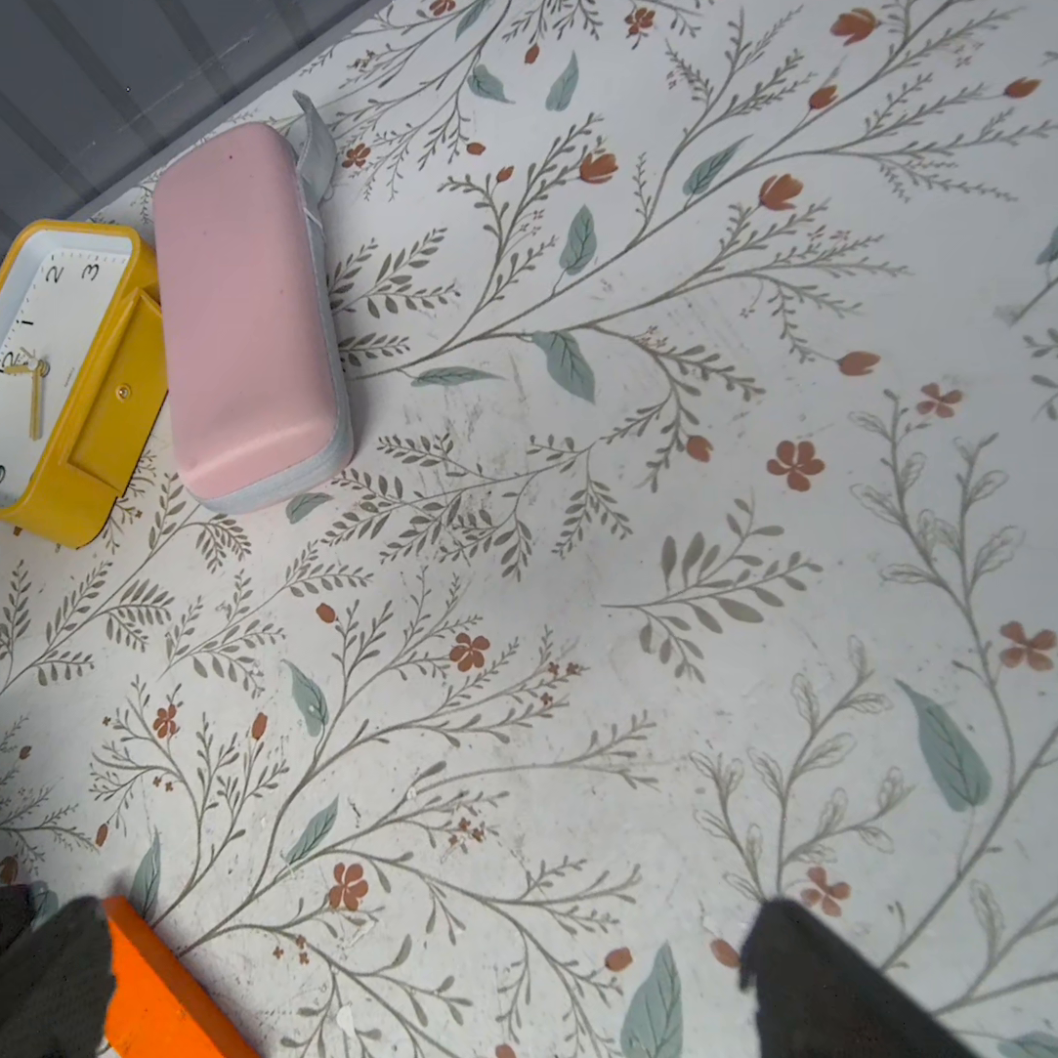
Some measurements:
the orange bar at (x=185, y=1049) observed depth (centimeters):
22.8
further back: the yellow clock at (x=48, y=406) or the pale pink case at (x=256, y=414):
yellow clock
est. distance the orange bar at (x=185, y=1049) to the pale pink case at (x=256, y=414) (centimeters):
21.5
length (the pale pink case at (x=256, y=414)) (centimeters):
17.1
